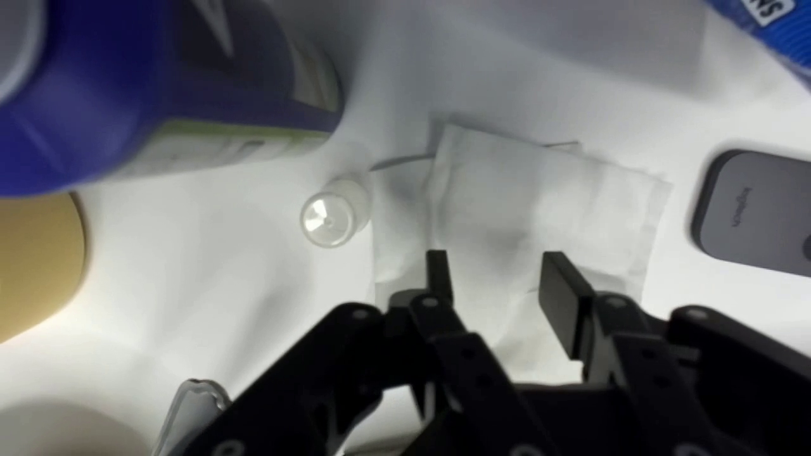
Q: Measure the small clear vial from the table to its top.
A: about 3.4cm
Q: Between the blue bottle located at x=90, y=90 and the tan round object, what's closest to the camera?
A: the blue bottle
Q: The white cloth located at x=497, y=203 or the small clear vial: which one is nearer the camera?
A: the small clear vial
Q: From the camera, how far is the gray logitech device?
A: about 19.2cm
